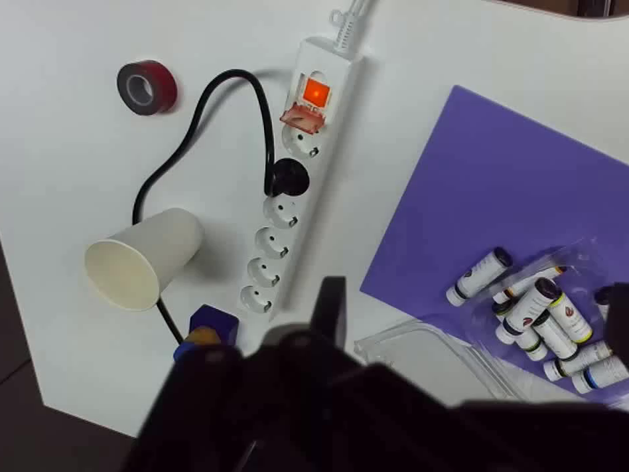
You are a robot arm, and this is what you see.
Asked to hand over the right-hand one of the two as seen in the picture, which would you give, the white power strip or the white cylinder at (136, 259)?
the white power strip

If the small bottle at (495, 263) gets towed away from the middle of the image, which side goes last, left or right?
left

